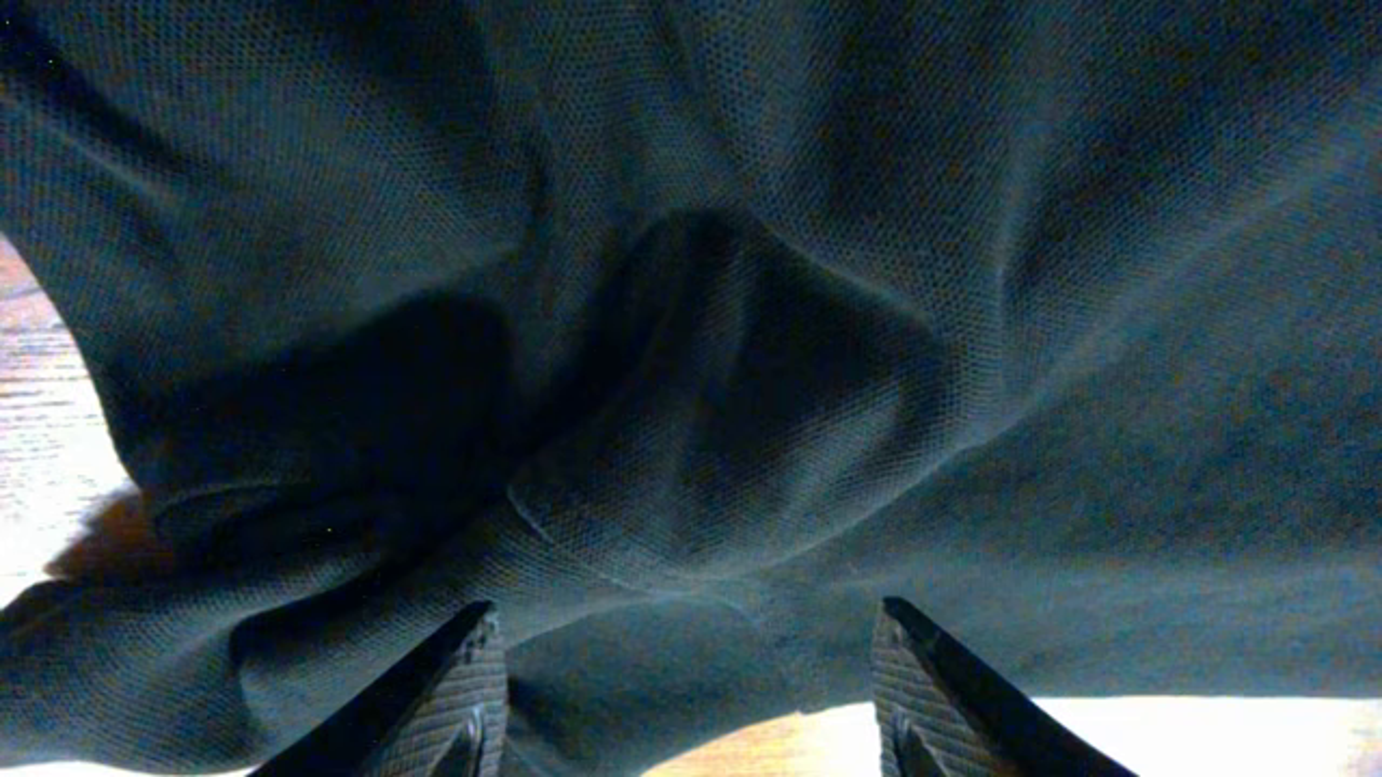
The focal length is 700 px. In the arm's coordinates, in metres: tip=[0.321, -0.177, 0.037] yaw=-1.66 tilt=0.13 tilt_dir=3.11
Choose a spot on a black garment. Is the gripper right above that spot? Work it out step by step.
Black garment: pixel (679, 324)
Spot straight below the gripper: (686, 575)
Gap right in the image: about -0.001 m
Gap up in the image: about 0.031 m
Image right, in the arm's axes = (cos(yaw), sin(yaw)) = (cos(-1.66), sin(-1.66)) = (-0.089, -0.996)
Image up, in the arm's axes = (-sin(yaw), cos(yaw)) = (0.996, -0.089)
Move = gap right * image right + gap up * image up = -0.001 * (-0.089, -0.996) + 0.031 * (0.996, -0.089) = (0.031, -0.002) m
New position = tip + move = (0.321, -0.177) + (0.031, -0.002) = (0.352, -0.179) m
Distance to move = sqrt(0.031^2 + (-0.002)^2) = 0.031 m
Lined up (within 0.02 m)? 0.031 >= 0.02, so no
